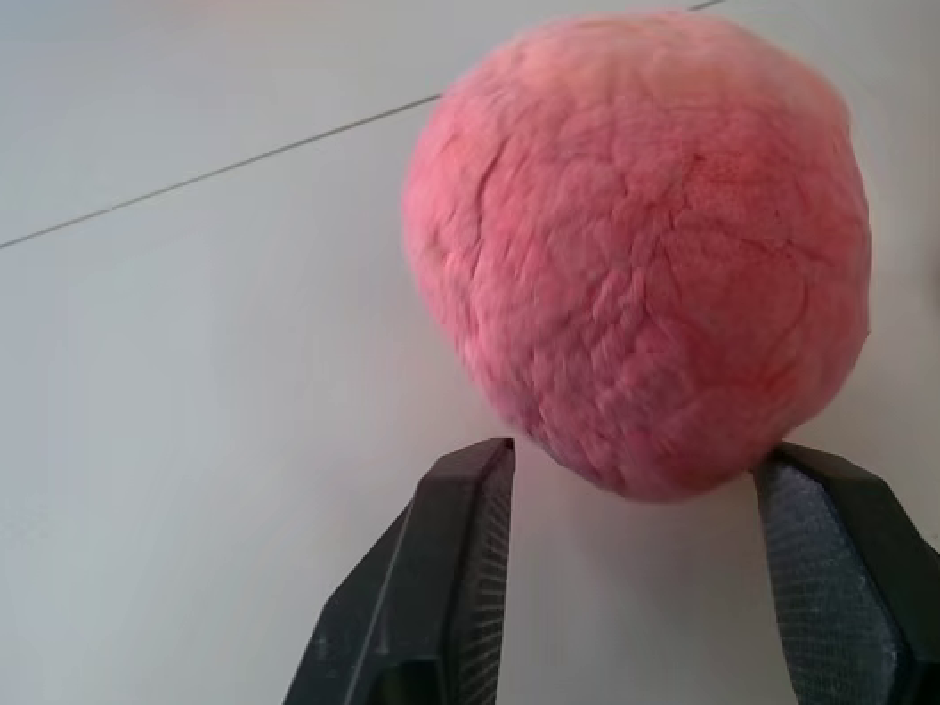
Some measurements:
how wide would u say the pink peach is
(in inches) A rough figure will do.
2
